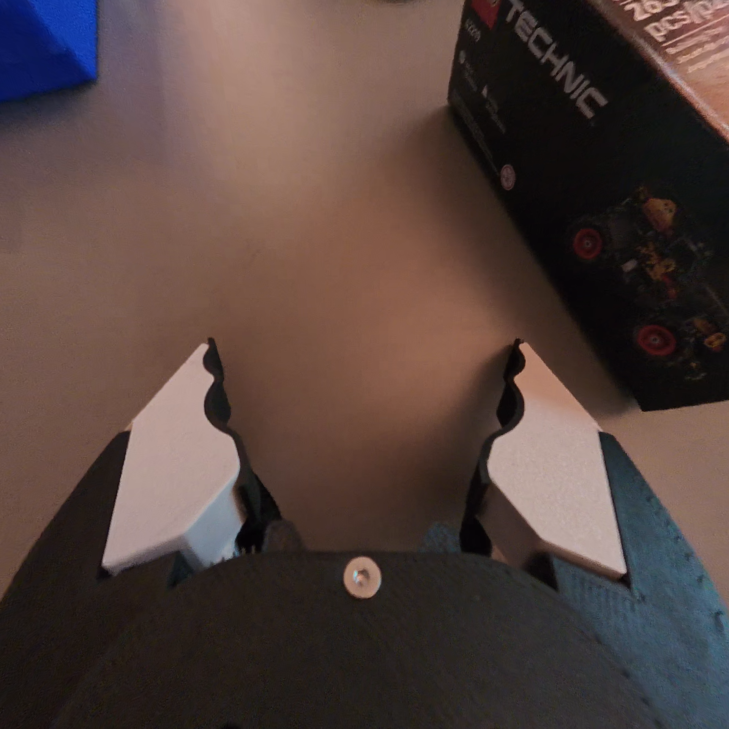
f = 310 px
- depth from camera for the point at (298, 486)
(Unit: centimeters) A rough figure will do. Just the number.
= 14
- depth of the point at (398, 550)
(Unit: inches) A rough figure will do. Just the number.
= 5
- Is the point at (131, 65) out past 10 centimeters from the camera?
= Yes.
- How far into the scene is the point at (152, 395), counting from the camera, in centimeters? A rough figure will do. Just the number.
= 15
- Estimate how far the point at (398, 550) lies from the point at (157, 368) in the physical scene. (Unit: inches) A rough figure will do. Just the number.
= 6
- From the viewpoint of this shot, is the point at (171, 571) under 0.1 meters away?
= Yes.
